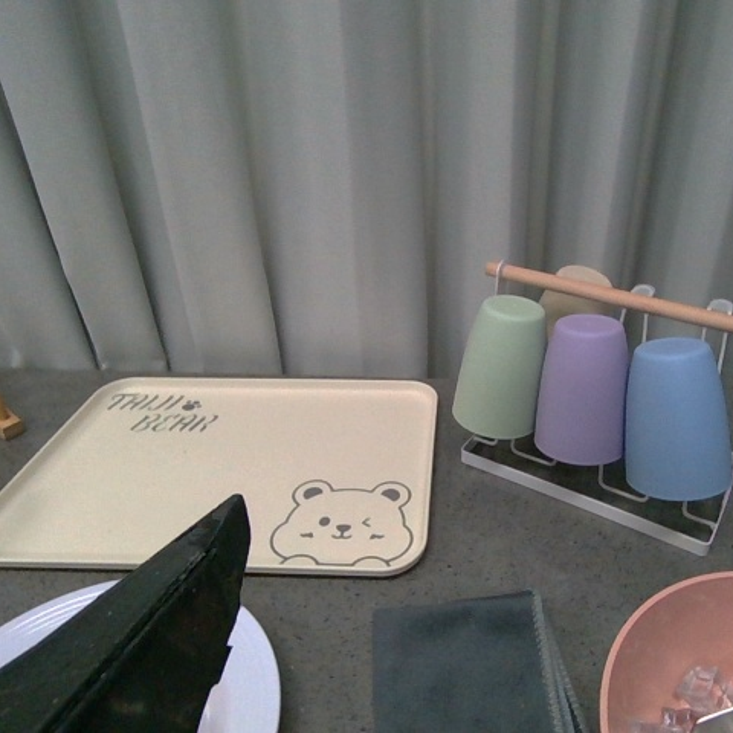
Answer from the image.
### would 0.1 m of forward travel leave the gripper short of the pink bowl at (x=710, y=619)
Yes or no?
Yes

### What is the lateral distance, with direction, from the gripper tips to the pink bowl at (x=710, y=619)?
Right: 14.4 cm

